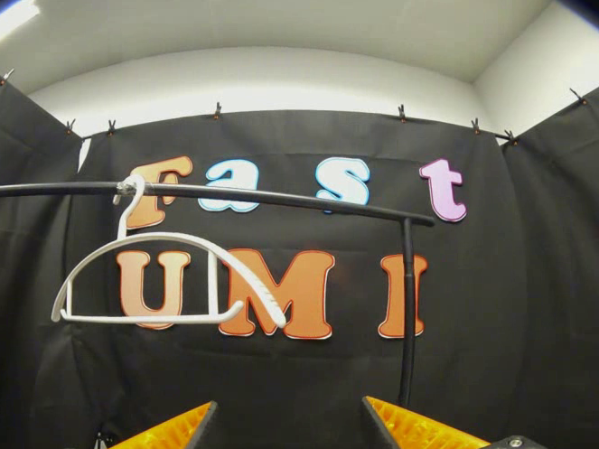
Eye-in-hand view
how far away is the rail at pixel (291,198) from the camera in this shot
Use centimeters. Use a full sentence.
The rail at pixel (291,198) sits 39.2 centimetres from the camera.

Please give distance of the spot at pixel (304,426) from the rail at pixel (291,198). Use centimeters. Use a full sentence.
The straight-line distance between the spot at pixel (304,426) and the rail at pixel (291,198) is 92.8 centimetres.

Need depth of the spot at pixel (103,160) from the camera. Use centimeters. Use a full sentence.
The spot at pixel (103,160) is at a depth of 115.4 centimetres.

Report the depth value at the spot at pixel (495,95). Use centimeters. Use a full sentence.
In this image, the depth of the spot at pixel (495,95) is roughly 180.9 centimetres.

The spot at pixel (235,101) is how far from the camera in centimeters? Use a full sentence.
The spot at pixel (235,101) is at a depth of 140.5 centimetres.

